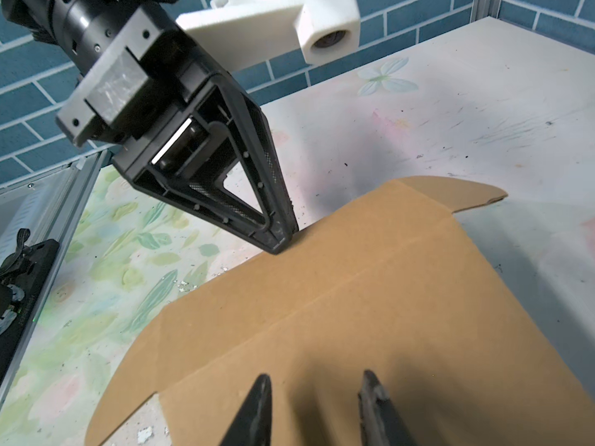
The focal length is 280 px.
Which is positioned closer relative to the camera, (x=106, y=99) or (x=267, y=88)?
(x=106, y=99)

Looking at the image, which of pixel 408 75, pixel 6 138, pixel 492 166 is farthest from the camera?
pixel 6 138

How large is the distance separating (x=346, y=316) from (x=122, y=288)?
0.288m

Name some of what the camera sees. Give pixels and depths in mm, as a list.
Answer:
- lid panel (379, 301): 110 mm

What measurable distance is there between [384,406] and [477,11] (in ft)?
2.165

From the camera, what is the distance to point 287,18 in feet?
0.447

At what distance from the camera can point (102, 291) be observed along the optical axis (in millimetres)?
314

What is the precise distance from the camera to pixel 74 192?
470mm

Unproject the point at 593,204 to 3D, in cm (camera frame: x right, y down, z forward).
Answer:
(24.6, -1.5, 22.2)

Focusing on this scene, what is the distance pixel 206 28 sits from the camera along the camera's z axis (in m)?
0.129

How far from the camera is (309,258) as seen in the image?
140 millimetres

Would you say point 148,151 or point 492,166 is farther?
point 492,166

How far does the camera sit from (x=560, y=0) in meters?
0.386

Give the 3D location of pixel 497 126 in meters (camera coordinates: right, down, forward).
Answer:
(0.224, -0.101, 0.304)

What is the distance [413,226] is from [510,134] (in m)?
0.262

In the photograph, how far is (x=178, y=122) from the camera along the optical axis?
130 mm

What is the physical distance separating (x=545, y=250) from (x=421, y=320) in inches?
7.12

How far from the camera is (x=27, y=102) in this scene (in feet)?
1.547
